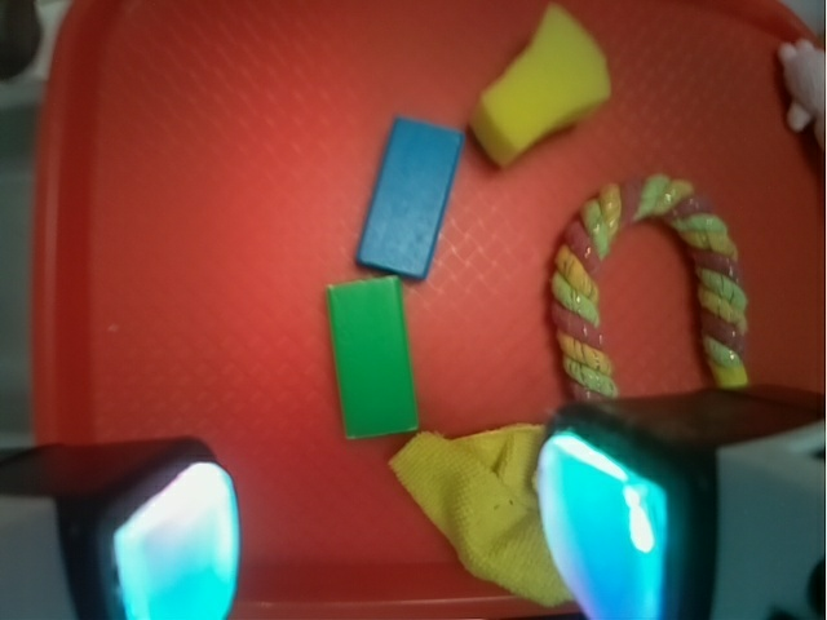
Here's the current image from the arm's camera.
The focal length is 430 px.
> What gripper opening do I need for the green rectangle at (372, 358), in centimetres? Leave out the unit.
2.8
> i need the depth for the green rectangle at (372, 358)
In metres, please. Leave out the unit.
0.160
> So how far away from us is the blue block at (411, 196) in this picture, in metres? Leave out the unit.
0.161
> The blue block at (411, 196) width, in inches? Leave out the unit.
1.1
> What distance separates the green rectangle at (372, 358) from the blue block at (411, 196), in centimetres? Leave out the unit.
6.3
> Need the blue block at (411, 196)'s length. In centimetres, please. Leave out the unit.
6.1
